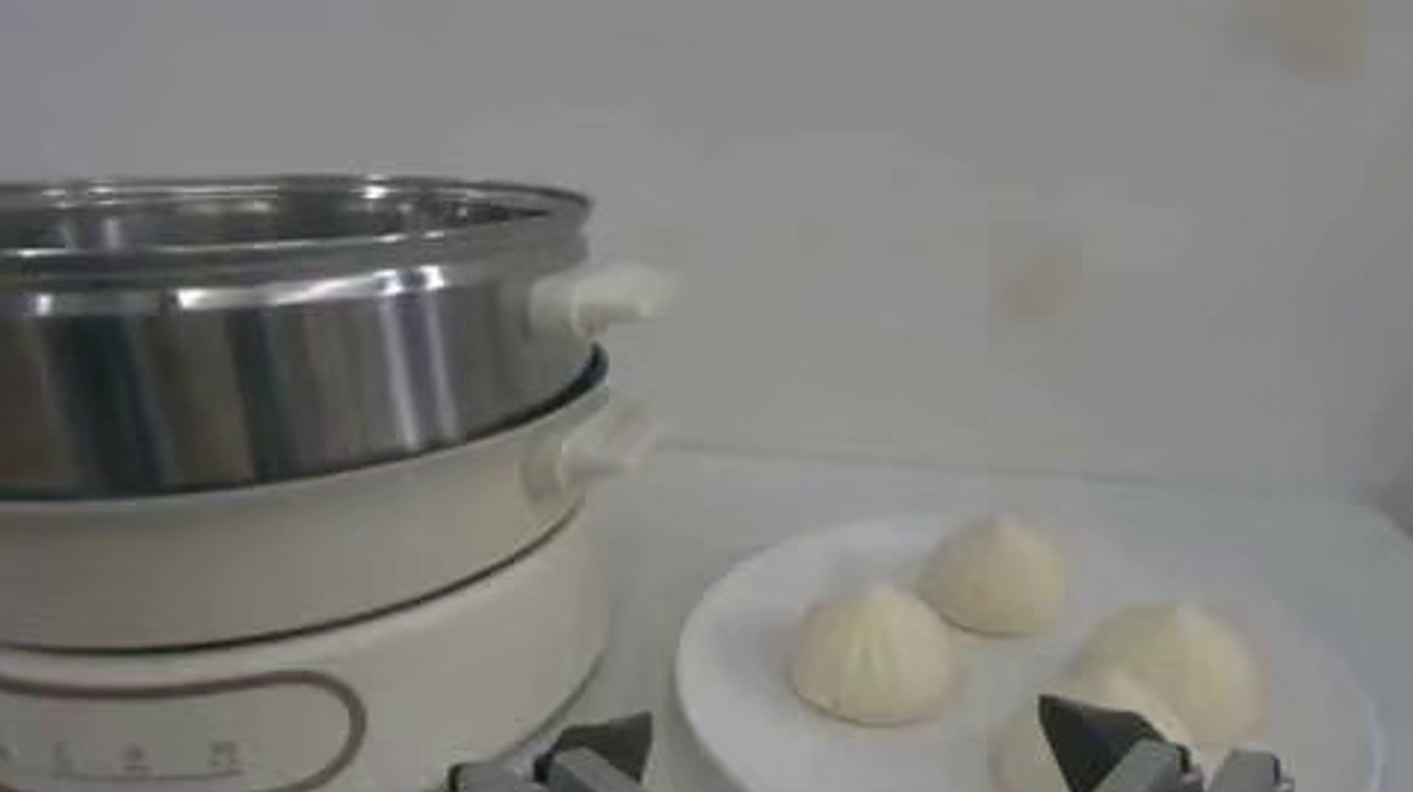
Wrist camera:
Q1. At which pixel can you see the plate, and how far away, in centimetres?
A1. (x=743, y=678), 46 centimeters

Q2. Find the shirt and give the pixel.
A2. not in the image

